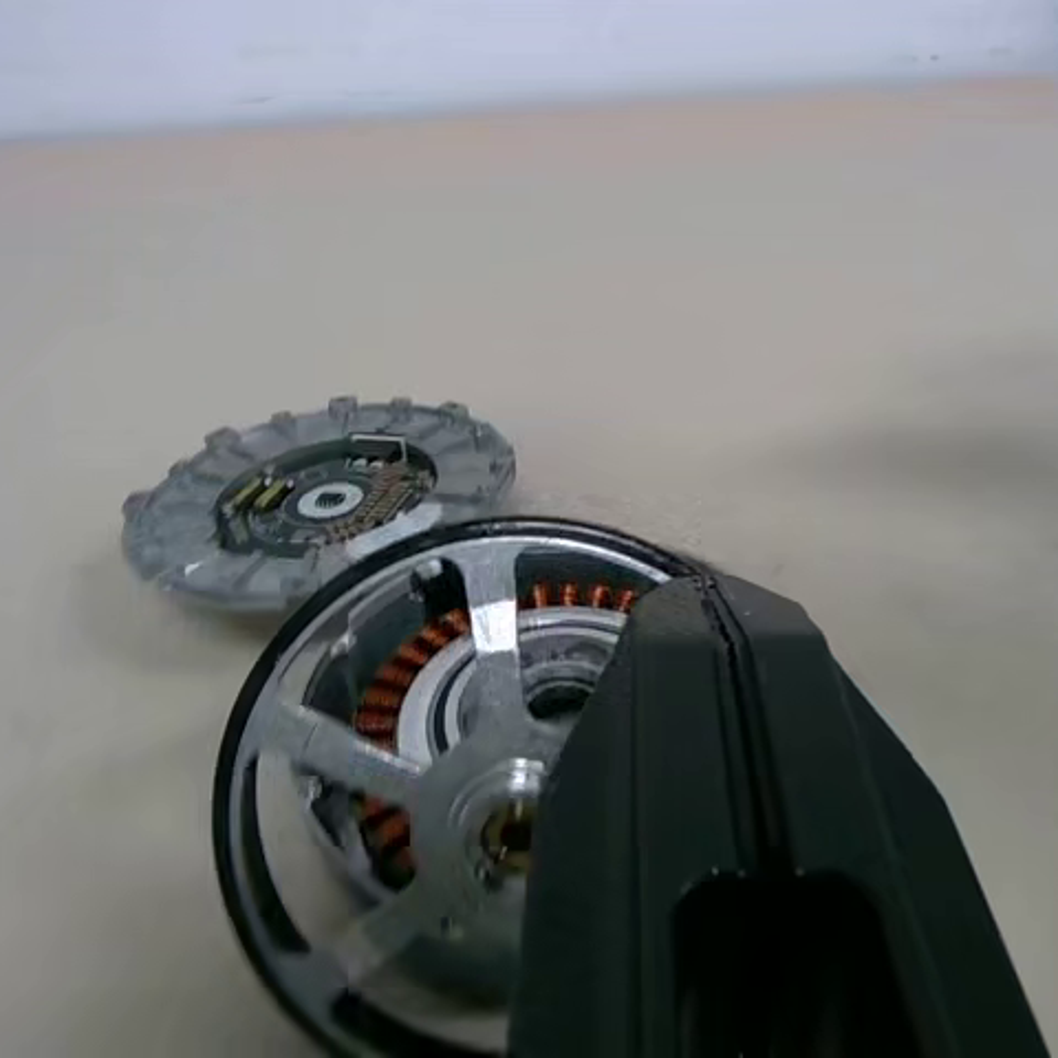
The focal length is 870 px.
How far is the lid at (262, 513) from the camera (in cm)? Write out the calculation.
Real span ≈ 9.2 cm
Endpoints: (138, 574), (468, 415)
Span in the image = √((468 − 138)² + (574 − 415)²) = 366 px
Distance from the camera = focal length × real span / span in the image = 870 × 9.2 / 366 = 21.9 cm
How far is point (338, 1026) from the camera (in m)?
0.112
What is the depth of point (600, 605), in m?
0.165
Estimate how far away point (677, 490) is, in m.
0.261
